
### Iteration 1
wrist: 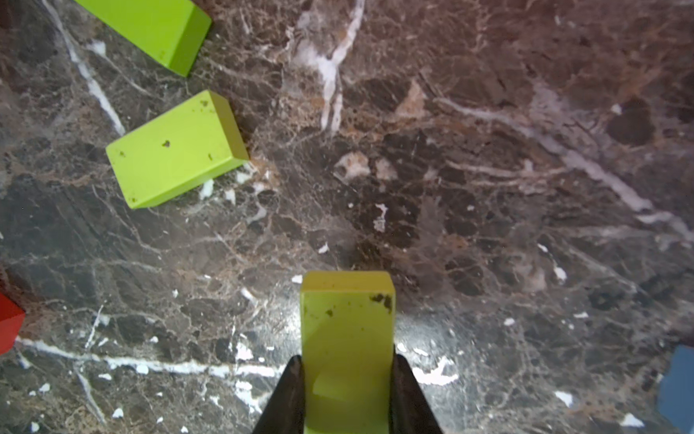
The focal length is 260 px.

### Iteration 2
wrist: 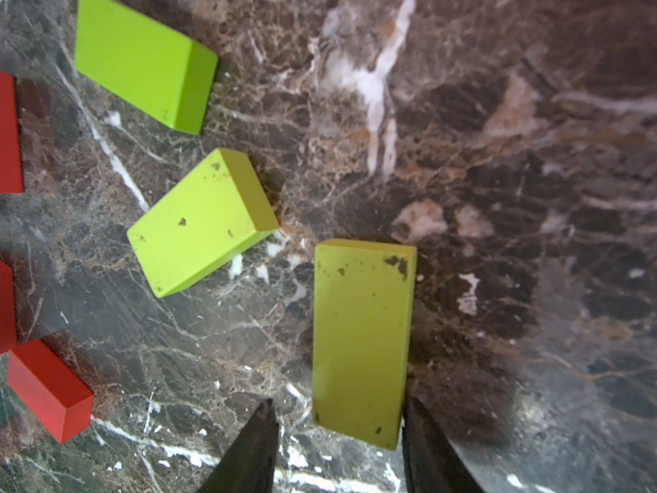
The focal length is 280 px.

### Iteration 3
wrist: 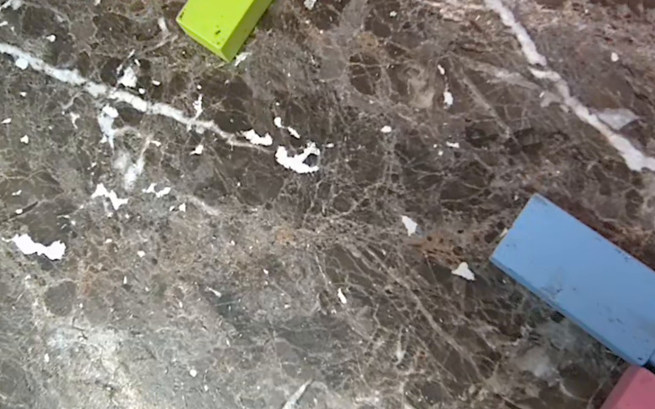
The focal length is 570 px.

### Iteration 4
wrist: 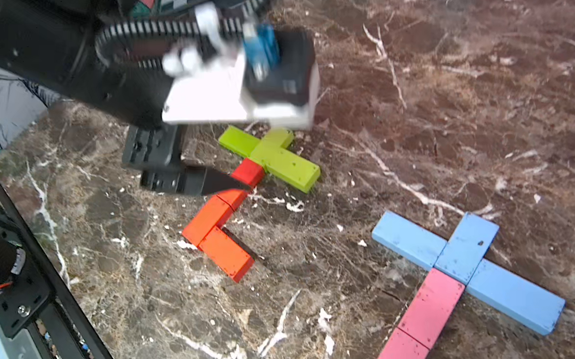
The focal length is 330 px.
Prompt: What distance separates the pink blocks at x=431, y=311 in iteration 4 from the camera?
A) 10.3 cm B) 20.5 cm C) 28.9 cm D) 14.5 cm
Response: C

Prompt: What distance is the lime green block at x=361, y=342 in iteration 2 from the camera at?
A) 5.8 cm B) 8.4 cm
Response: B

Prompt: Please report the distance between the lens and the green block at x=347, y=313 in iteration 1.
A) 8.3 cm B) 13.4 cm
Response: A

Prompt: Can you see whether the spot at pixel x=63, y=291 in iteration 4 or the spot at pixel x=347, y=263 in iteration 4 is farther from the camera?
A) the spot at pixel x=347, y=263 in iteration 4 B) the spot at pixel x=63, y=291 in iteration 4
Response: B

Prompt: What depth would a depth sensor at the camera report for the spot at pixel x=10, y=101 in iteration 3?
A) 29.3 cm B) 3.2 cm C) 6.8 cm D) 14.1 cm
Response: A

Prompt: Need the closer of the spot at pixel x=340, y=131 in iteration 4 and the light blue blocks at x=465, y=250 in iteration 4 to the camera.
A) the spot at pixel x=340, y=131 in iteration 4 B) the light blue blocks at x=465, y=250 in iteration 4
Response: B

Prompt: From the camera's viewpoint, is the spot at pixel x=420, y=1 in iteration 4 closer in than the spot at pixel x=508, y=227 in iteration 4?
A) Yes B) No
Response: B

